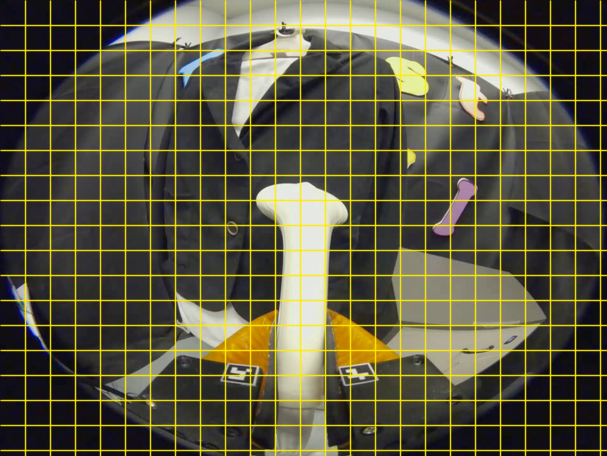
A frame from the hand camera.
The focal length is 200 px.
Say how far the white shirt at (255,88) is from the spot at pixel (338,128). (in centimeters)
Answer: 16.7 cm
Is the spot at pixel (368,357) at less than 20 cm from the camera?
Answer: Yes
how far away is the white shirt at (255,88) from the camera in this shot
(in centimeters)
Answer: 25.0 cm
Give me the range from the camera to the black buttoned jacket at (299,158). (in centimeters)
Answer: 25.7 cm
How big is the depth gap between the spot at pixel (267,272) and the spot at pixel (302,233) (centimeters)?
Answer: 15.5 cm
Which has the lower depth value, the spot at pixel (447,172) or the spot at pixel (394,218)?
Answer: The spot at pixel (394,218)
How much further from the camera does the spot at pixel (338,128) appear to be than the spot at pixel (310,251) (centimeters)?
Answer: 10.3 cm
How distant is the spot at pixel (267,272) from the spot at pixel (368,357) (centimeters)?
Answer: 24.1 cm
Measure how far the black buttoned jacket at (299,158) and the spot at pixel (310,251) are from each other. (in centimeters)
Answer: 17.1 cm
